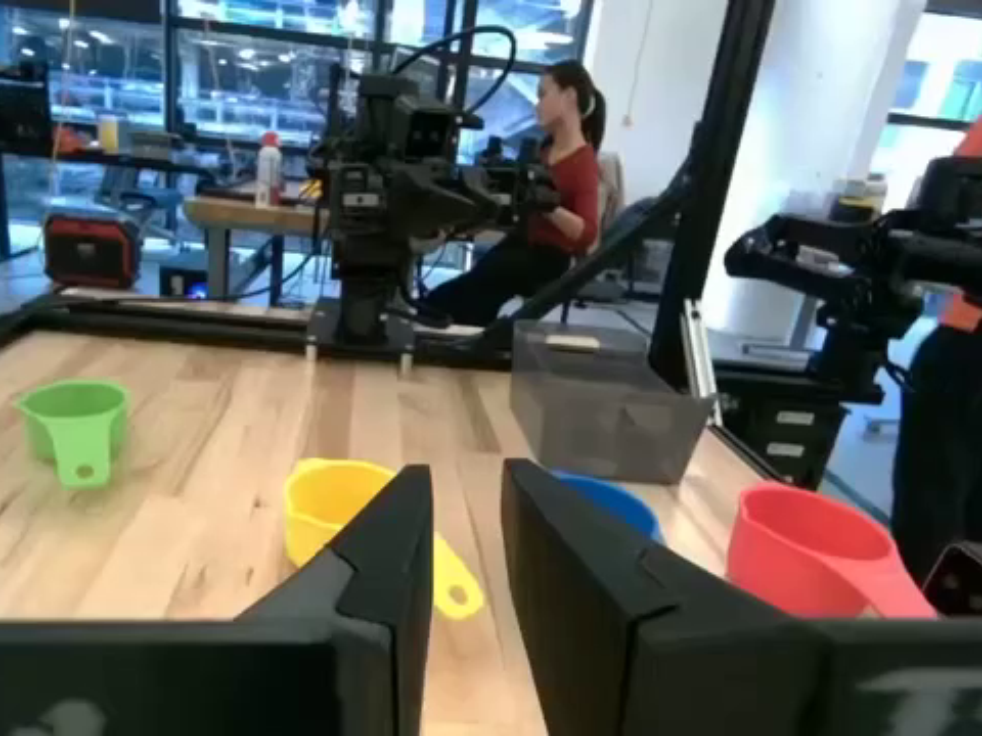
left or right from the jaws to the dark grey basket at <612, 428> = right
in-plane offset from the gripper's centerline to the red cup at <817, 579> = 21.7 cm right / 17.3 cm down
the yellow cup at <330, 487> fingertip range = 31.2 cm
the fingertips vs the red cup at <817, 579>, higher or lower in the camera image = higher
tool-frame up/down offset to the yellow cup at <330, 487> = 15.1 cm down
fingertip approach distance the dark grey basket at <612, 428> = 38.2 cm
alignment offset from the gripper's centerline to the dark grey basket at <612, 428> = 15.4 cm right / 16.3 cm down
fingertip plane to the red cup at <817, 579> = 20.5 cm
